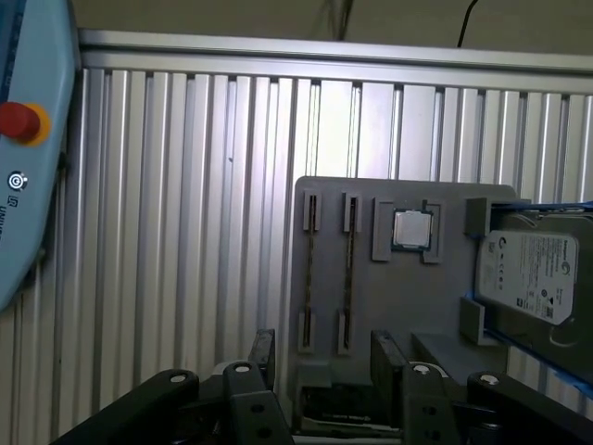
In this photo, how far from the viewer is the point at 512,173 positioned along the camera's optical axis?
345 mm

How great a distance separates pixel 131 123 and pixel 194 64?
0.270 feet

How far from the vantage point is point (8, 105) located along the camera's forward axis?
0.289 meters

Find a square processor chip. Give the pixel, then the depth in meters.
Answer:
[411, 231], 0.330 meters

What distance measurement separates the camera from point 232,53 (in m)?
0.346

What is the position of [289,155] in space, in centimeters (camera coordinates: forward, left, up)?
(34.7, 0.7, 6.7)

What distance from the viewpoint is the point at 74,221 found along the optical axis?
35.0 centimetres

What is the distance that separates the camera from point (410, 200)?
1.105 ft

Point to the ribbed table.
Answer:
(185, 204)

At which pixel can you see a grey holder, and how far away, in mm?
(372, 287), 343 mm

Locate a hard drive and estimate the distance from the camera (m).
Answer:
(533,274), 0.257 m

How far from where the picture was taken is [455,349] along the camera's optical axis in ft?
1.006

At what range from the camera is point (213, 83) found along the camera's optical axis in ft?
1.140

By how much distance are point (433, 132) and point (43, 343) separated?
42.8 centimetres

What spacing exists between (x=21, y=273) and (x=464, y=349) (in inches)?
16.03

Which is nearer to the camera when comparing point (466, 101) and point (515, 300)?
point (515, 300)

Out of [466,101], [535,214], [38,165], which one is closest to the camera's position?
[535,214]

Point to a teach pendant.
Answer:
(27,139)

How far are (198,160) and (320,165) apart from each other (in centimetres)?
11.5

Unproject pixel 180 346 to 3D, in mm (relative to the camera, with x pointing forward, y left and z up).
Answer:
(353, 113, -116)

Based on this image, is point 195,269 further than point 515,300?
Yes

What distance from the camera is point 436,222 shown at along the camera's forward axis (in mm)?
332
